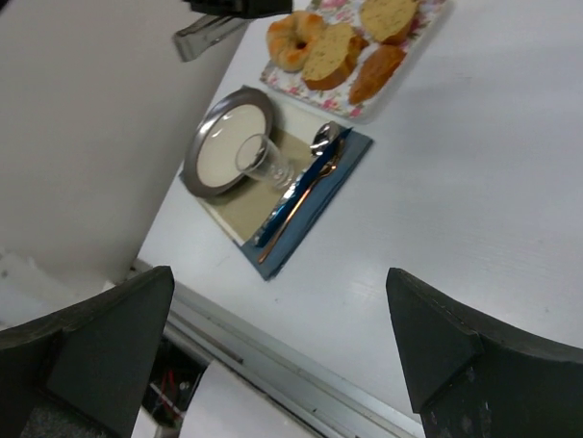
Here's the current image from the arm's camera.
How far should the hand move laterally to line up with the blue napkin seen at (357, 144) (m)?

right: 0.092m

